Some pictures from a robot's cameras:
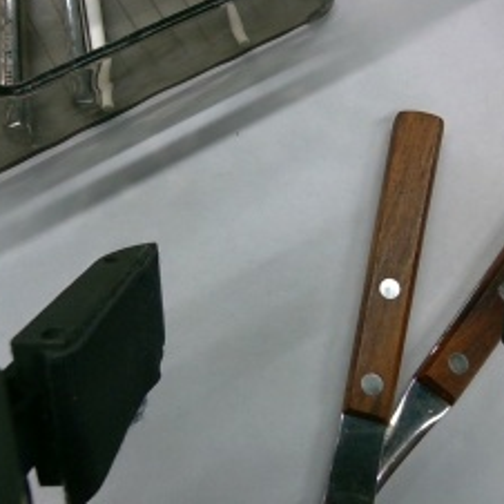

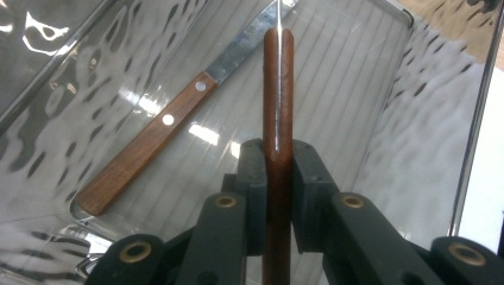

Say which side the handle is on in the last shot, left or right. left
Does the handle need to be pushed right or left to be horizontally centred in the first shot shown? left
